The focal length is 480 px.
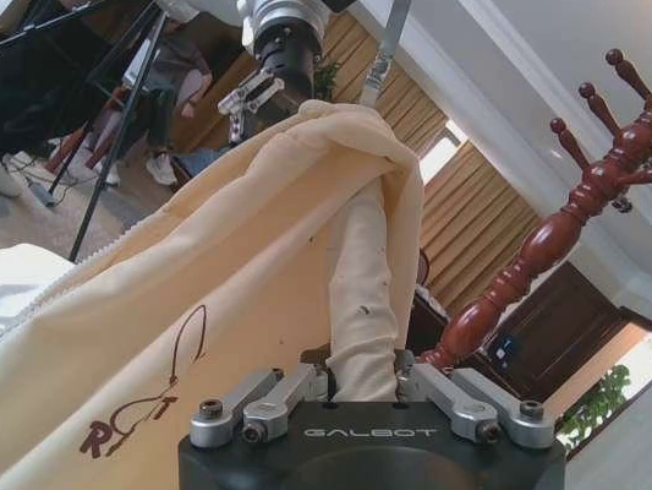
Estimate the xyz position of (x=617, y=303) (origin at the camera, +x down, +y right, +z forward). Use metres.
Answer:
(0.606, 3.028, 4.902)

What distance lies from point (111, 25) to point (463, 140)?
3.979 m

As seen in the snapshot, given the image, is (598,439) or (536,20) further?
(598,439)

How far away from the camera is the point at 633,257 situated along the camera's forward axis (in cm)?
469.1

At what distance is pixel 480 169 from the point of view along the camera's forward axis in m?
5.041

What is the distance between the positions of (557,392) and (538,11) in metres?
3.734

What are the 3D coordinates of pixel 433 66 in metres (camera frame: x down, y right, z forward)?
(-1.544, 0.934, 4.145)

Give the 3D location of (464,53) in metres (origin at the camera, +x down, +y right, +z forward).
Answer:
(-1.556, 1.123, 3.875)

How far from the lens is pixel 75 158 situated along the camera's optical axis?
2826 mm

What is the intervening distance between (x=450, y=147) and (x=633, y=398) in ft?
9.354

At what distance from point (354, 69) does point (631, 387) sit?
3935 millimetres

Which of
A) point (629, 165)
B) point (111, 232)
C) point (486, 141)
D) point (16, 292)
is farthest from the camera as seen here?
point (486, 141)

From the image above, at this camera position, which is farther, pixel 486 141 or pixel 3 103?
pixel 486 141

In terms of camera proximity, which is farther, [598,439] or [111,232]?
[598,439]

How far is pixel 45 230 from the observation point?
197.9 centimetres

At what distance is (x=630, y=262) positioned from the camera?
4.815m

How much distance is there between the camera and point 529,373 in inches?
190.83

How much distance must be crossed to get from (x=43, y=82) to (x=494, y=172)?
4373 mm

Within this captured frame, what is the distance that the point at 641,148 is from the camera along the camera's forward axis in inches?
36.32

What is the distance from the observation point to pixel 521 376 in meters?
4.788

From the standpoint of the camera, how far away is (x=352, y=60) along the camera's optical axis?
4671mm

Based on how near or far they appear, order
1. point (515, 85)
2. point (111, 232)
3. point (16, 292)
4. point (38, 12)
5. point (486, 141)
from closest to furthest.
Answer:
1. point (16, 292)
2. point (38, 12)
3. point (111, 232)
4. point (515, 85)
5. point (486, 141)

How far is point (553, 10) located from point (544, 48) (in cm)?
41.5
